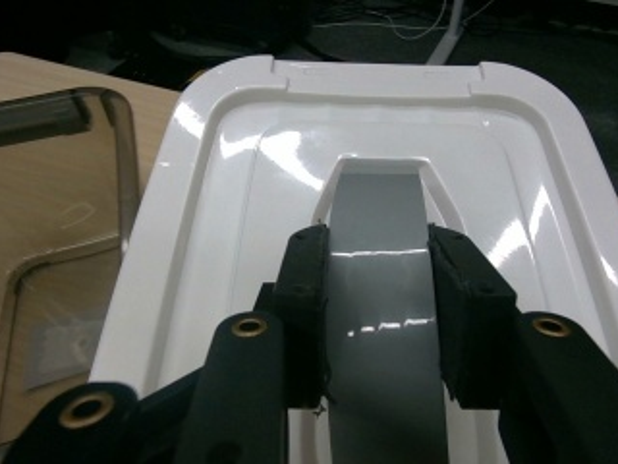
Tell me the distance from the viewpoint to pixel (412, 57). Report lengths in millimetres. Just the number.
1740
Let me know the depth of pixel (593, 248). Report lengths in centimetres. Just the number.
13.5
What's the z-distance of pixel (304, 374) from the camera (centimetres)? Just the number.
7.8
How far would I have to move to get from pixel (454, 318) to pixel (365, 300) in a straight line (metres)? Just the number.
0.019
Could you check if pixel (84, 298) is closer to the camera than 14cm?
No.
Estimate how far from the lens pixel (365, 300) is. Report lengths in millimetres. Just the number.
91
